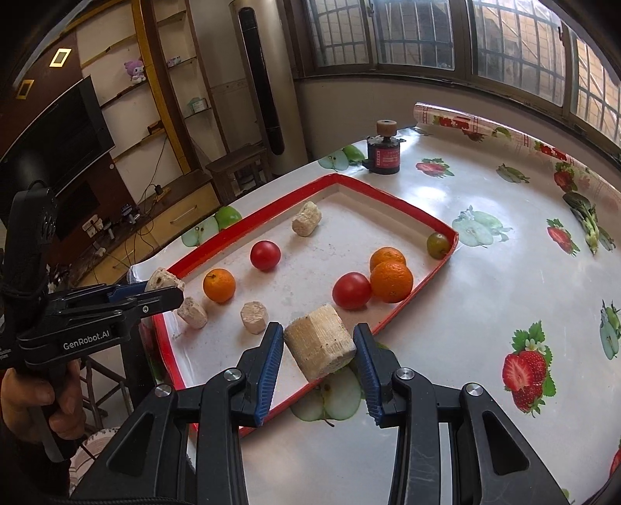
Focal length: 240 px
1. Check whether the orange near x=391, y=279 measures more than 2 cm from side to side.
Yes.
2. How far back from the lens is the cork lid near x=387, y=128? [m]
0.320
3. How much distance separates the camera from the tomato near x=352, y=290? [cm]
19.7
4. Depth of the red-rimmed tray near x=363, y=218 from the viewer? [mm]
296
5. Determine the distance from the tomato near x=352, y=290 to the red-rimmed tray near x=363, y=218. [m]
0.132
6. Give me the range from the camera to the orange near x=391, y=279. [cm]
18.3
